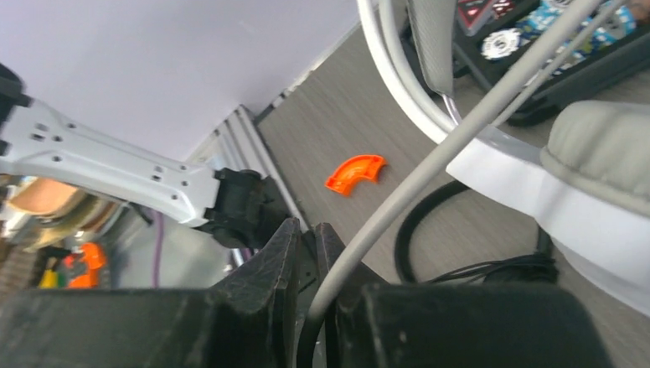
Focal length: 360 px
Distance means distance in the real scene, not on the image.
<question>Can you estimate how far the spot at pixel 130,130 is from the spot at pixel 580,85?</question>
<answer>Around 26.9in</answer>
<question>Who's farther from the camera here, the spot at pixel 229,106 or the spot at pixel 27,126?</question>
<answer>The spot at pixel 229,106</answer>
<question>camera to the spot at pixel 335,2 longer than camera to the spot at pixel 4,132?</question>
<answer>Yep</answer>
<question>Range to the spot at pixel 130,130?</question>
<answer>Around 26.0in</answer>
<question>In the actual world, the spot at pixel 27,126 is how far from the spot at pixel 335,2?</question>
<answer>Around 21.0in</answer>
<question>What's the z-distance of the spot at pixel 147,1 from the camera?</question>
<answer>Around 21.0in</answer>
